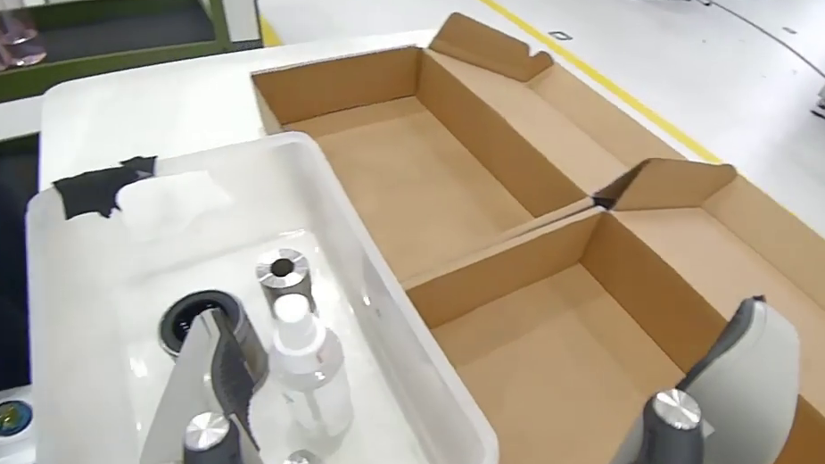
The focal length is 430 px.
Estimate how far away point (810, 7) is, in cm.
325.0
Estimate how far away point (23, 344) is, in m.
0.548
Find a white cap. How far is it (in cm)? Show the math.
Location: (299, 328)
Endpoints: (293, 293), (300, 349)
Size in the image = √((300 - 293)² + (349 - 293)²) = 56 px
Physical size ≈ 2.8 cm
Depth = focal length × physical size / size in the image = 430 × 2.8 / 56 = 21.5 cm
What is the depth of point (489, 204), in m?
0.459
